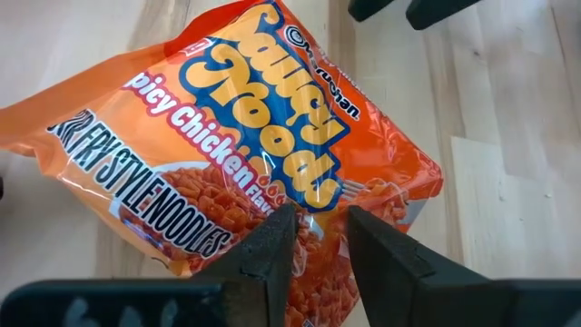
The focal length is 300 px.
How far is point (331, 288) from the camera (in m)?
0.11
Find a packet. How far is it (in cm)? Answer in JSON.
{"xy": [214, 127], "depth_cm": 10.4}
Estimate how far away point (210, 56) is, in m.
0.11
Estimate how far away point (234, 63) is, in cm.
10.9
